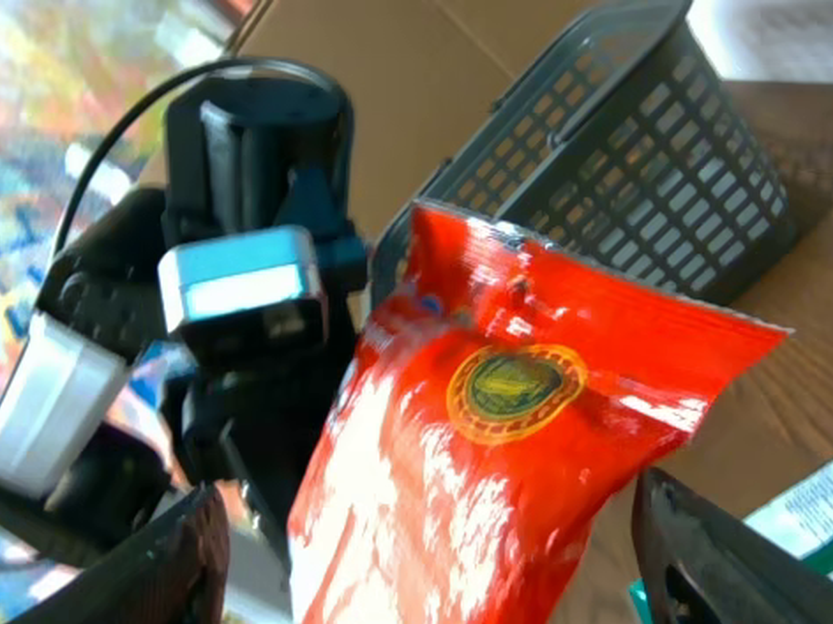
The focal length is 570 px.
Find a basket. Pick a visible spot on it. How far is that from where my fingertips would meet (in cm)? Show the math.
Where the fingertips would meet: at (415, 524), depth: about 9.5 cm
Basket: at (611, 159), depth: about 50.3 cm
Ahead = object depth - fingertip depth = 50.3 - 9.5 = 40.8 cm
Right of the fingertips: about 17.2 cm
Down from the fingertips: about -17.1 cm
Total distance = sqrt(ahead^2 + right^2 + down^2) = sqrt(40.8^2 + 17.2^2 + (-17.1)^2) = 47.5 cm
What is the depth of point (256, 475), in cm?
18.6
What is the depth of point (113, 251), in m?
0.258
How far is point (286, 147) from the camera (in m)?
0.226
